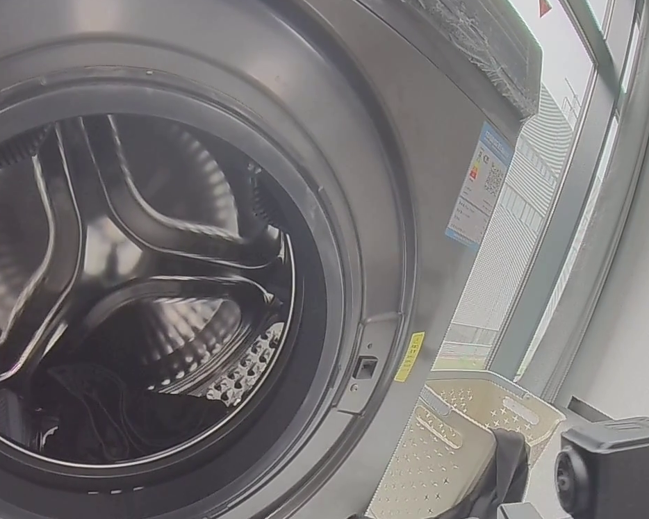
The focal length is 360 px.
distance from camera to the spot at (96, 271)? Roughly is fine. About 41 cm from the camera.
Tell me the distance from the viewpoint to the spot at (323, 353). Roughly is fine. Roughly 28 cm from the viewpoint.
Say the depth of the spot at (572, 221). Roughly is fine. The depth is 166 cm.
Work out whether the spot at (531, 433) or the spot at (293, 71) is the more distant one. I think the spot at (531, 433).
